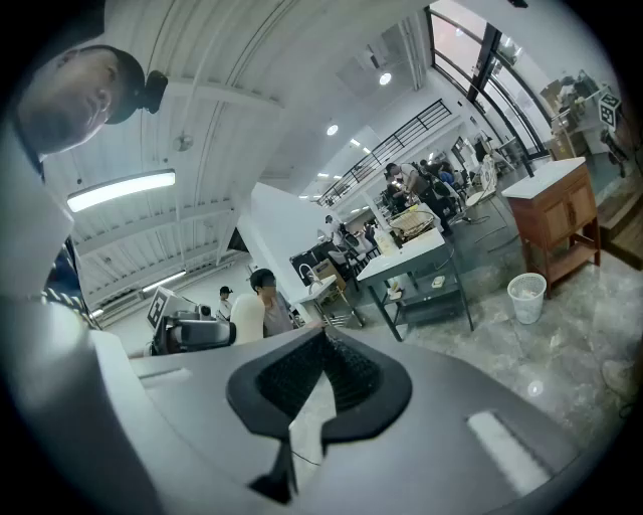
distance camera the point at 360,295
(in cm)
225.9 centimetres.
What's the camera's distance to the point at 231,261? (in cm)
464.6 centimetres.
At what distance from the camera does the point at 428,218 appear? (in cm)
160.2 centimetres.
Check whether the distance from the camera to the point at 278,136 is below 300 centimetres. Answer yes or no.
Yes.
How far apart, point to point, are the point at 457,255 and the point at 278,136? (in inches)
101.9 inches.
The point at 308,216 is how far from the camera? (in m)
4.344 metres.
